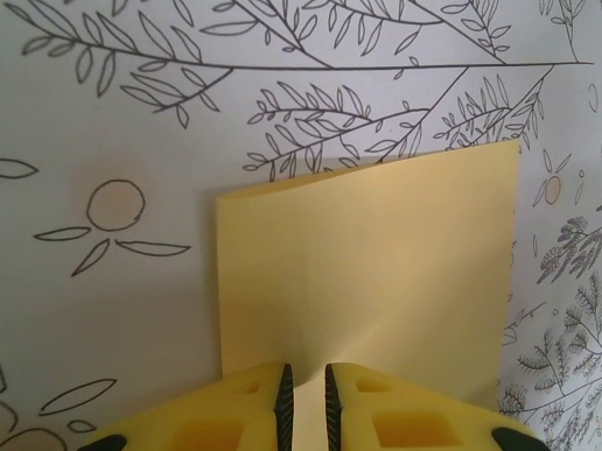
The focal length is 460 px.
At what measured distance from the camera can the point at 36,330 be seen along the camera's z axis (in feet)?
0.216

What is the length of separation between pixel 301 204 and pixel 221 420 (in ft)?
0.131

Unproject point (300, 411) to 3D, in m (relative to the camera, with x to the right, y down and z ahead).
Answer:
(0.000, 0.041, 0.100)

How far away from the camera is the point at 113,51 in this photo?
6.3 cm

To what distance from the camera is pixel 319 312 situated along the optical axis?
9.6cm

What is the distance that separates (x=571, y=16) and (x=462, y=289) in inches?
3.34

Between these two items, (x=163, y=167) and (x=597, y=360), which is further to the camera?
(x=597, y=360)

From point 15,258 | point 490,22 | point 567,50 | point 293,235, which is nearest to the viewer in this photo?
point 15,258

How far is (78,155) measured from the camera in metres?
0.064

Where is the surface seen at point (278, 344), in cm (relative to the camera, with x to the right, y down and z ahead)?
(-0.5, 2.4, 9.2)

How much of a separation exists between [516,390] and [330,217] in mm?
114

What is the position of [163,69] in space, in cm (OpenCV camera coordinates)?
(-2.1, -2.4, 6.8)

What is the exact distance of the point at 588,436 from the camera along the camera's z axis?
21.5 centimetres

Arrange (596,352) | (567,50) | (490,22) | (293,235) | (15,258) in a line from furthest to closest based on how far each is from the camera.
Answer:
(596,352)
(567,50)
(490,22)
(293,235)
(15,258)

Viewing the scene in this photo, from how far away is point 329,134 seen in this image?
88 millimetres

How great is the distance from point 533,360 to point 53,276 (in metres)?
0.159

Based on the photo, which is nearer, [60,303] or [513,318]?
[60,303]

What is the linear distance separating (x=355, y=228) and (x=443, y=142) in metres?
0.033

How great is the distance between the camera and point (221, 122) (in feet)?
0.246

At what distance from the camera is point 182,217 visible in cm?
7.5

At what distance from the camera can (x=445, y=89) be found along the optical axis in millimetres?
105

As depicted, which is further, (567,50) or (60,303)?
(567,50)

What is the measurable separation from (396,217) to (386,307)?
2.2cm
